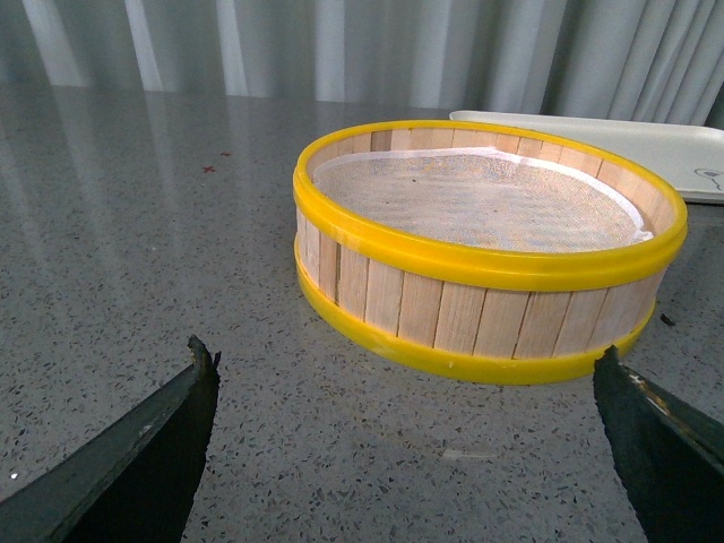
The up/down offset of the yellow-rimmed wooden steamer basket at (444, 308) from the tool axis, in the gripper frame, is 3.8 cm down.
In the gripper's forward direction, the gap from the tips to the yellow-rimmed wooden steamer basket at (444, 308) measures 8.3 cm.
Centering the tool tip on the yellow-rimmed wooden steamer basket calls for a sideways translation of 2.6 cm right.
